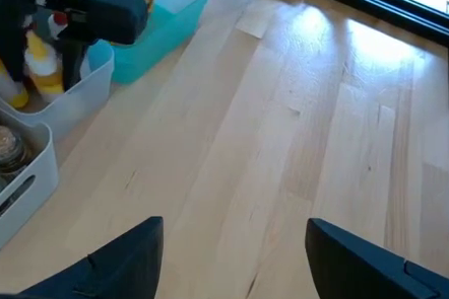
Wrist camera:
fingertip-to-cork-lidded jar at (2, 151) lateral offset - left by 7.5 in
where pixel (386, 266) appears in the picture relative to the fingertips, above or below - below
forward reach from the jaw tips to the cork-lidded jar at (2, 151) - 7.2 in
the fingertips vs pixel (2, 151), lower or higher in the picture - lower
